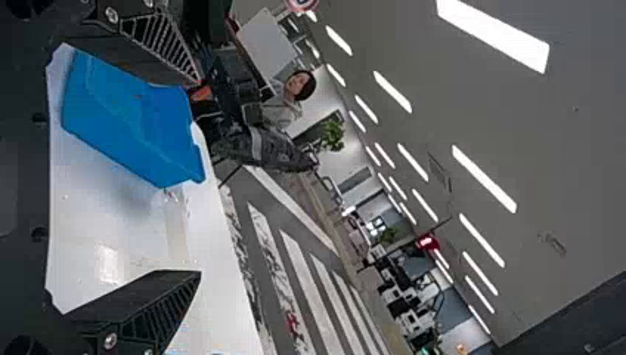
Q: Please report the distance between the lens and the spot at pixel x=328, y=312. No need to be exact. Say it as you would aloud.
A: three hundred eighty-seven centimetres
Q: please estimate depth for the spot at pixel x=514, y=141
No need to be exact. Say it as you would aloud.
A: three hundred thirty-one centimetres
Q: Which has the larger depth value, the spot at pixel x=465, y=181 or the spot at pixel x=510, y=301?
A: the spot at pixel x=510, y=301
